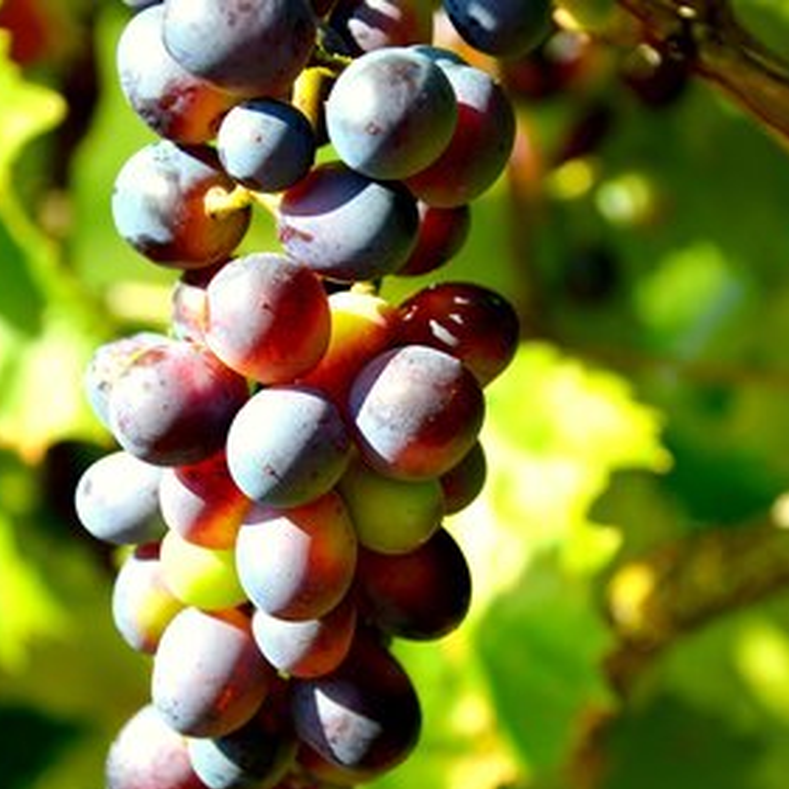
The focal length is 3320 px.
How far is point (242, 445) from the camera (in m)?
0.397
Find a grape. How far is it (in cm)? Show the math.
Position in the image: (357, 714)
Endpoints: (341, 779), (377, 641)
Apparent span = √((377 - 341)² + (779 - 641)²) = 143 px
Physical span ≈ 1.8 cm
Distance = focal length · physical span / apparent span = 3320 · 1.8 / 143 = 41.8 cm
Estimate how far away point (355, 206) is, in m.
0.392
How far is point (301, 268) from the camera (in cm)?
39.7
